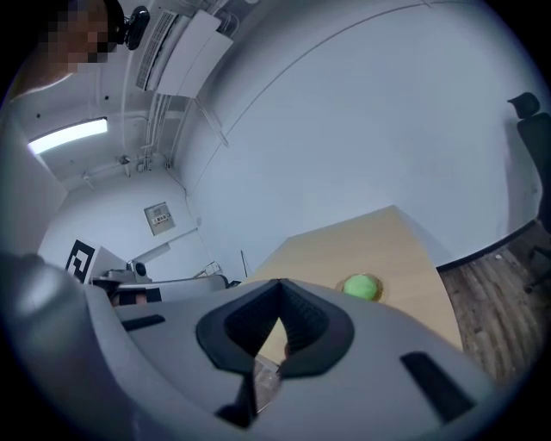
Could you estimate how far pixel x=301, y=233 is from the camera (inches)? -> approximately 48.2 inches
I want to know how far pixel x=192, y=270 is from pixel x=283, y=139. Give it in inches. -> approximately 114.2 inches
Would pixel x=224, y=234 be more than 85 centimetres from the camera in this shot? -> yes
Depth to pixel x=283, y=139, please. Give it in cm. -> approximately 99.0 centimetres
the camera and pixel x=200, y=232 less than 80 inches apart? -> no
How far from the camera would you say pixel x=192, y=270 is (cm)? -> approximately 235.9 centimetres
